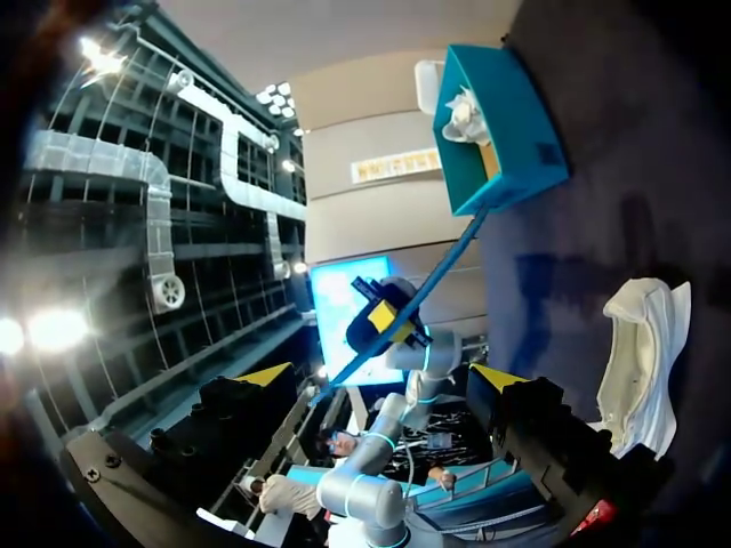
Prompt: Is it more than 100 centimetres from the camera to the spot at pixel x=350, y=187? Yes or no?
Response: yes

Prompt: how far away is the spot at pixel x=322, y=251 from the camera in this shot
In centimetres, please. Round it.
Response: The spot at pixel x=322, y=251 appears at a camera distance of 202 centimetres.

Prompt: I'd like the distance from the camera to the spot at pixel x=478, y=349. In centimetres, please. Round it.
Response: The spot at pixel x=478, y=349 has a depth from the camera of 213 centimetres.

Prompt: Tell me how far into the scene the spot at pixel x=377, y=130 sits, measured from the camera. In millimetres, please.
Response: The spot at pixel x=377, y=130 appears at a camera distance of 2057 millimetres.

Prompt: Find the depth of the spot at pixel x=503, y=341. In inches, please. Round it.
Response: From the viewpoint of this photo, the spot at pixel x=503, y=341 is 29 inches away.

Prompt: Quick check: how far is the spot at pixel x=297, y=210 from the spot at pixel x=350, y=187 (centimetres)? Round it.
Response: A straight line from the spot at pixel x=297, y=210 to the spot at pixel x=350, y=187 would be 421 centimetres long.

